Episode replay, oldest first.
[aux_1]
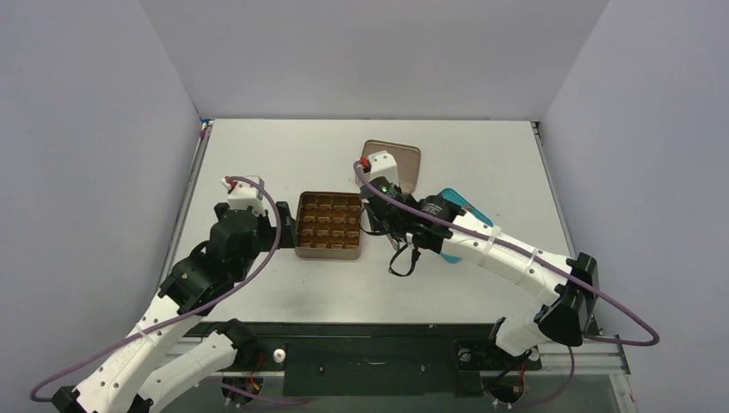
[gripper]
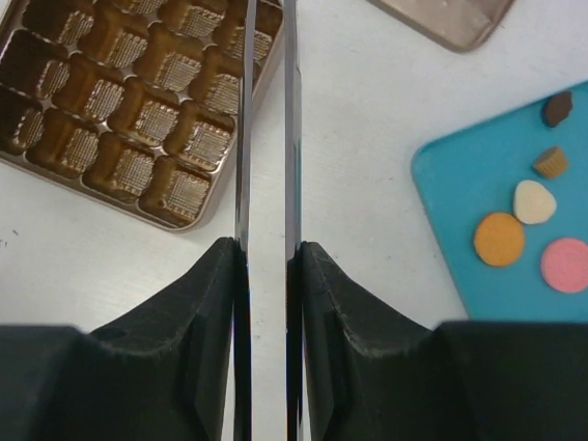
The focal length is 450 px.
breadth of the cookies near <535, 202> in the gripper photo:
33 millimetres
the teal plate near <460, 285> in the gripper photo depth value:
363 millimetres
